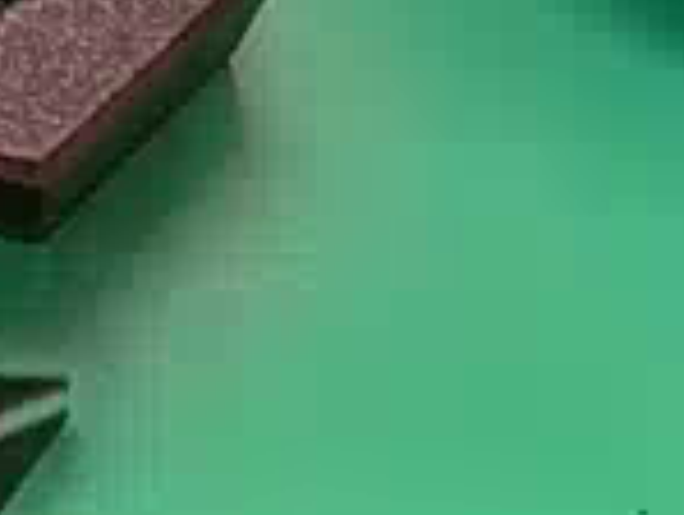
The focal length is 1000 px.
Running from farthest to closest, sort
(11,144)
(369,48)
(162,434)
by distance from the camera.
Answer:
(369,48) > (162,434) > (11,144)

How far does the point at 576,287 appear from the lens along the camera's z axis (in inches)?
8.26

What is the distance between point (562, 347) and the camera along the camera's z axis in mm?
207

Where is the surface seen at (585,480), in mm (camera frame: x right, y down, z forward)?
(50, 46, 203)

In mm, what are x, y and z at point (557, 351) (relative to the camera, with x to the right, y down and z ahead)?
(45, 20, 206)

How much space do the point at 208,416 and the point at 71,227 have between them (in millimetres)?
41

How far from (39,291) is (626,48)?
136 millimetres

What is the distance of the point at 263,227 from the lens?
0.634 ft

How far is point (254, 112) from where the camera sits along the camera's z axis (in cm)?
19.6

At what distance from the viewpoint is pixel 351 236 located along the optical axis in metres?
0.198

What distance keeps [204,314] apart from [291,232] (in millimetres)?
23

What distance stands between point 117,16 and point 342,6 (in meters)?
0.084

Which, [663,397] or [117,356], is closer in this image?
[117,356]

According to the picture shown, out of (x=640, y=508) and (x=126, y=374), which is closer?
(x=126, y=374)

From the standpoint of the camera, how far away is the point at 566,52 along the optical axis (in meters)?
0.218

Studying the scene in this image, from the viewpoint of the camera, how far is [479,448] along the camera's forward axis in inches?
7.80

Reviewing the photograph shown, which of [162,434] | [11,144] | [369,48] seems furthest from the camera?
[369,48]

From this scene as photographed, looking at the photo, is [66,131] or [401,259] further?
[401,259]

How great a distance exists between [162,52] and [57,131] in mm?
17

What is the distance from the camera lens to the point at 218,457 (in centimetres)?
18.5

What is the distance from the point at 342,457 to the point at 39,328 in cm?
5.8

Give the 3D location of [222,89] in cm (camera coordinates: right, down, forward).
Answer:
(-2.3, -3.3, 19.5)

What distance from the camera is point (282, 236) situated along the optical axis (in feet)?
0.637
